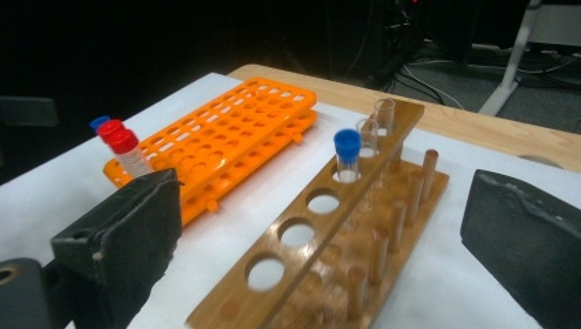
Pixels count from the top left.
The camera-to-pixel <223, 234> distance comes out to 0.30 m.
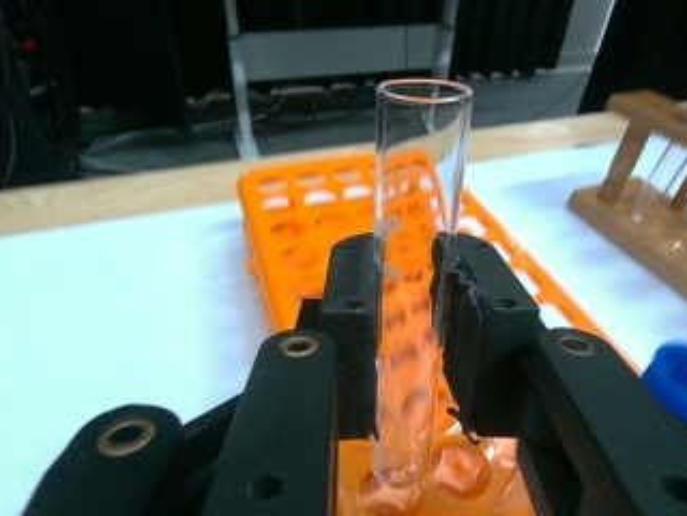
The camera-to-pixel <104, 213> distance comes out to 0.36 m.
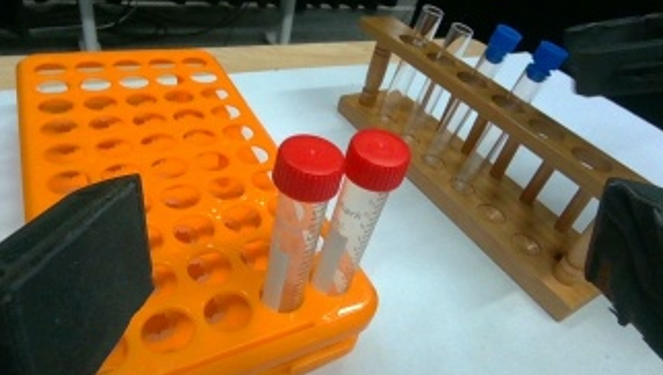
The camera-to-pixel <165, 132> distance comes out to 0.25 m.
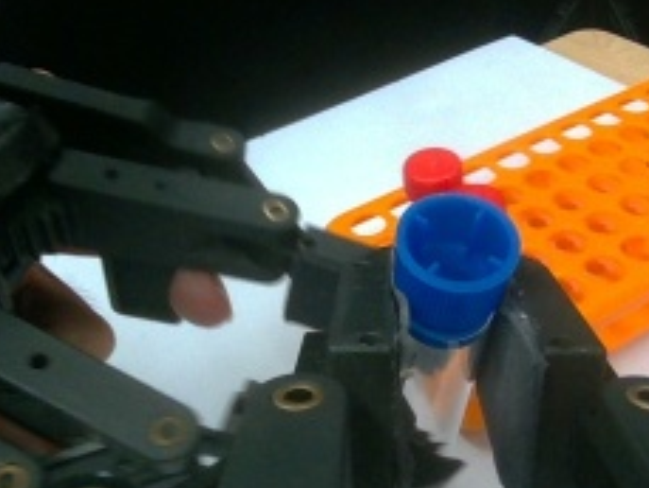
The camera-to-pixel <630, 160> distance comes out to 0.31 m.
